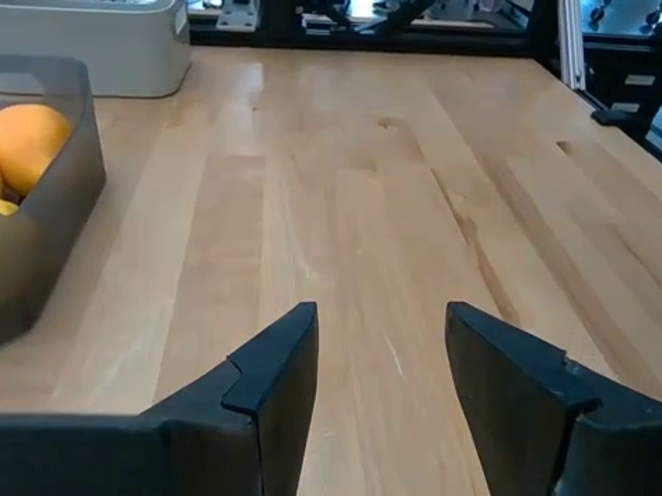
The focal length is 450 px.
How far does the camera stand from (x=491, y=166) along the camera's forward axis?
39.2cm

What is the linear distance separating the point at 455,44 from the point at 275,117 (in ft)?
1.063

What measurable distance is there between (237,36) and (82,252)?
413mm

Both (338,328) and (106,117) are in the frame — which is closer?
(338,328)

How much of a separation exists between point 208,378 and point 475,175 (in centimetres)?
35.0

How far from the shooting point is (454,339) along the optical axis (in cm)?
9.9

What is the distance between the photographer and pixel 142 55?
42.4 centimetres

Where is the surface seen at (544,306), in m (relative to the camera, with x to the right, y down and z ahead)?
(0.130, 0.036, 0.267)

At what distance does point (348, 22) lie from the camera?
2.020 feet

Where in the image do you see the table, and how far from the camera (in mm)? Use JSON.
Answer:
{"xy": [353, 166], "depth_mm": 379}

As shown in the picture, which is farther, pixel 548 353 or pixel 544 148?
pixel 544 148

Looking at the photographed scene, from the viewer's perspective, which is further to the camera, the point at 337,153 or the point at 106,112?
the point at 106,112

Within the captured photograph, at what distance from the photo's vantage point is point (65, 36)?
0.405 meters

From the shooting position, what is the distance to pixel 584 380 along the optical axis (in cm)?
6.5

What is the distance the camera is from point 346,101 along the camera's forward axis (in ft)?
1.566

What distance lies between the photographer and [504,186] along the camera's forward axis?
1.206ft

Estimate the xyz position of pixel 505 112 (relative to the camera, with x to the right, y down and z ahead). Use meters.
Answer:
(0.191, -0.148, 0.482)

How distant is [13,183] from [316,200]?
0.195 meters
